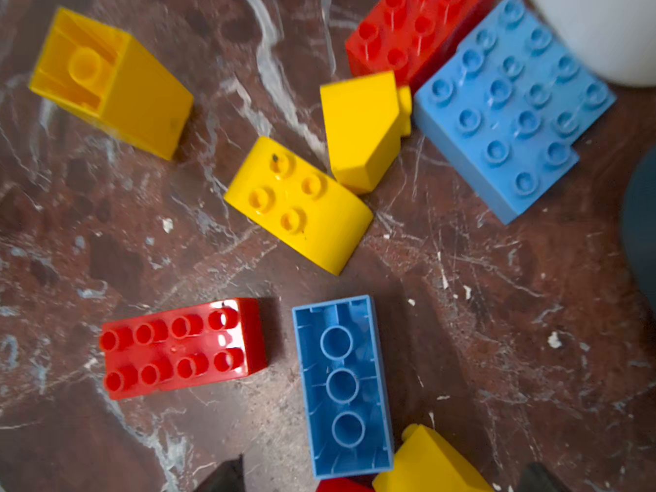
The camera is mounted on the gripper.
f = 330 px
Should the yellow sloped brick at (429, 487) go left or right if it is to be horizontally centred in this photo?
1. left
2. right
1.
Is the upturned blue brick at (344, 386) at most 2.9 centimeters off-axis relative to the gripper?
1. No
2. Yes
2.
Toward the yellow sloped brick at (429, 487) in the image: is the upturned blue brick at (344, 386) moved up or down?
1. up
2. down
2.
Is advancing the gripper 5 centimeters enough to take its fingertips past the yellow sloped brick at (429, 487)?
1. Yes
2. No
1.
